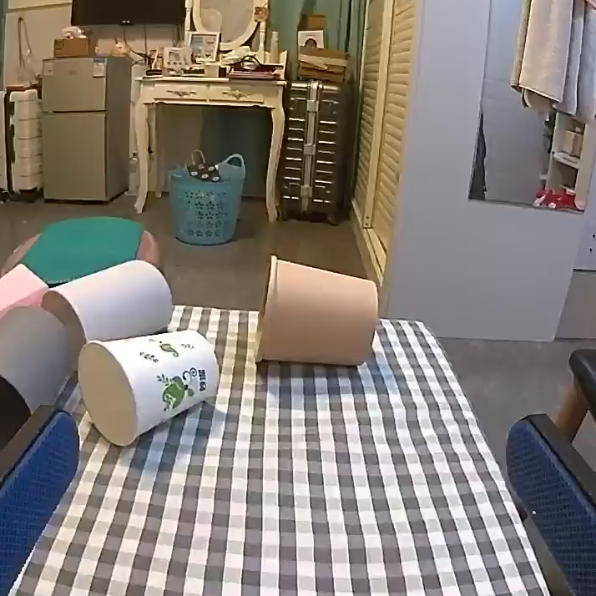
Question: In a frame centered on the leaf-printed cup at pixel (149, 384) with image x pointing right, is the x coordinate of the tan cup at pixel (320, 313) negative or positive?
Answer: Positive.

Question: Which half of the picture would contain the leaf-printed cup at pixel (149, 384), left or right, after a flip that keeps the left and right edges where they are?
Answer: Left.

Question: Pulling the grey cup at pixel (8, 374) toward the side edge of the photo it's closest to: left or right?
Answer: Left.

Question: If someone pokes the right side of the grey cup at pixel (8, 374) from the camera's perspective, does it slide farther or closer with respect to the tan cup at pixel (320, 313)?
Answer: Farther.

